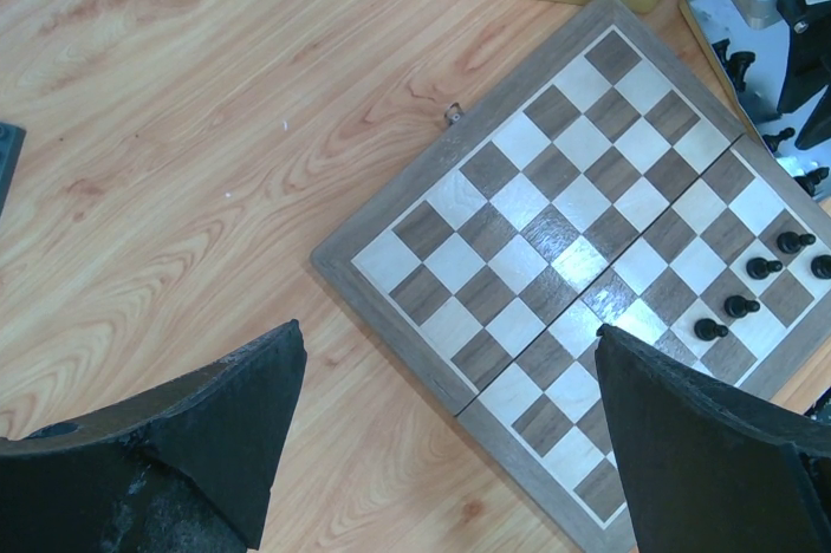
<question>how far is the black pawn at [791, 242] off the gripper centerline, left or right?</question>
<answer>9 in right.</answer>
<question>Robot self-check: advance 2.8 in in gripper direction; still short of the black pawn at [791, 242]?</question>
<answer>Yep.</answer>
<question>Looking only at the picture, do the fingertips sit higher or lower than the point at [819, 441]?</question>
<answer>Higher.</answer>
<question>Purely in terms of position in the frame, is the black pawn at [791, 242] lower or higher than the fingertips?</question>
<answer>Higher.</answer>
